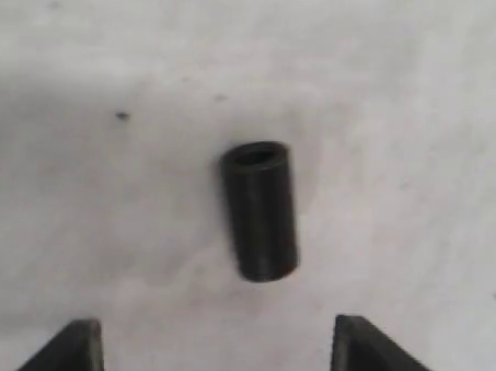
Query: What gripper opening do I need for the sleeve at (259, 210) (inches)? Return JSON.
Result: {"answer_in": 0.7}
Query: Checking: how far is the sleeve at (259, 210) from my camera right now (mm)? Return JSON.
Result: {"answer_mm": 135}
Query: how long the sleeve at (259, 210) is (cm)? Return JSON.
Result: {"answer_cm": 3.7}
